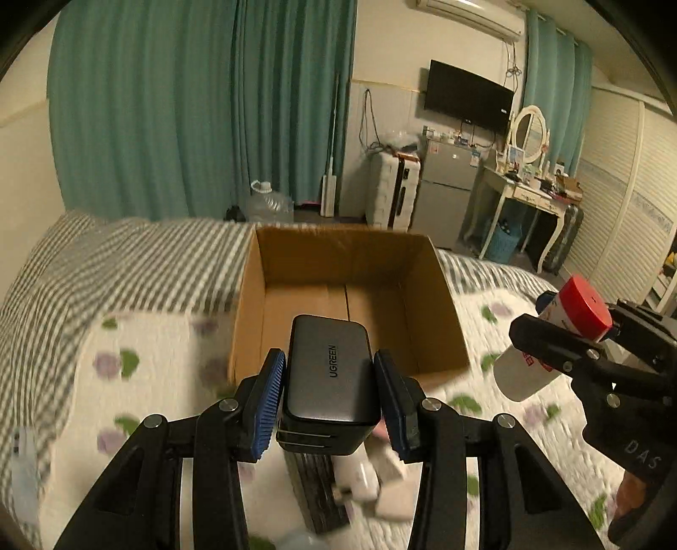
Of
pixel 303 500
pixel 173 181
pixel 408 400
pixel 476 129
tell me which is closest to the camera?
pixel 408 400

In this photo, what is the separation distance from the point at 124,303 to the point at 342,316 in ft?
1.096

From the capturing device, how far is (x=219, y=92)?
133.1 centimetres

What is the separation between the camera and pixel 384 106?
5.082ft

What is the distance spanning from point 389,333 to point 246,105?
2.091 meters

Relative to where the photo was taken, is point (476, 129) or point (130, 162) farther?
point (476, 129)

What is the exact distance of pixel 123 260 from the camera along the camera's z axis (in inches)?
14.85

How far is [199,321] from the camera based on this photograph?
329 millimetres

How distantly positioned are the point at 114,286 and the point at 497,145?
94.93 inches

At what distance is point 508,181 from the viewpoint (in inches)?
53.04

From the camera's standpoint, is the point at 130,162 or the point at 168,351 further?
the point at 130,162

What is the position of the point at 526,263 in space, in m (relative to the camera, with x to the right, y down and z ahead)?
(1.786, -0.241, 1.855)

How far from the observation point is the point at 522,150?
55.97 inches

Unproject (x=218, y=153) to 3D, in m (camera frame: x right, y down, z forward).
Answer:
(-0.811, -1.006, 1.615)

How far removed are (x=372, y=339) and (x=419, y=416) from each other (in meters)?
0.262

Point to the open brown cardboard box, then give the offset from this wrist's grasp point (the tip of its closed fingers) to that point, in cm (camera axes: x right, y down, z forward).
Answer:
[347, 254], offset (2.4, -7.9, 19.3)

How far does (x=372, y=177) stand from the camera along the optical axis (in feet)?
5.674

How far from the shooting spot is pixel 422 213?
1.674 meters
